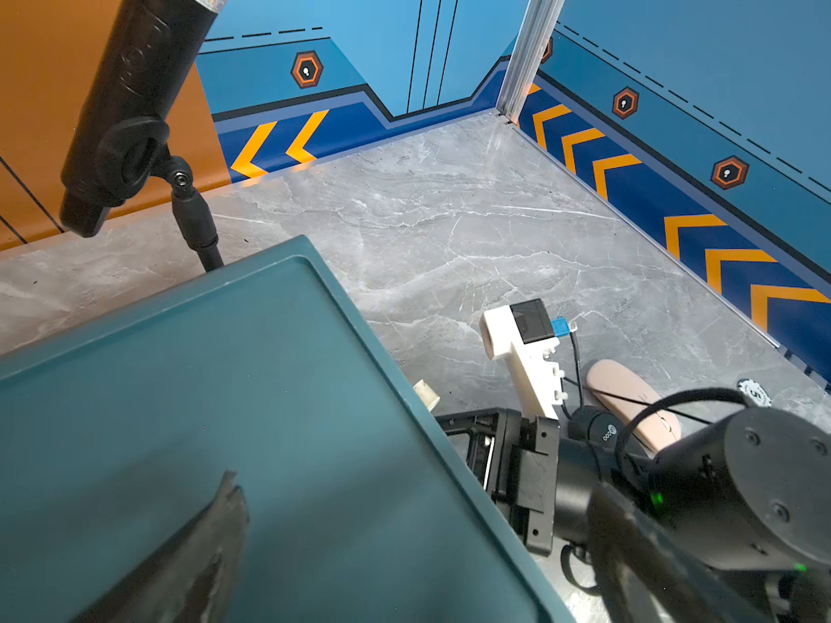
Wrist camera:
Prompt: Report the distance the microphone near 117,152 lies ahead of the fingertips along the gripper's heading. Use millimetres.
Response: 148 millimetres along the approach axis.

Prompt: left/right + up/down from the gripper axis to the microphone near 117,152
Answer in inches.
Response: Move the gripper 6.7 inches to the left and 2.8 inches up.

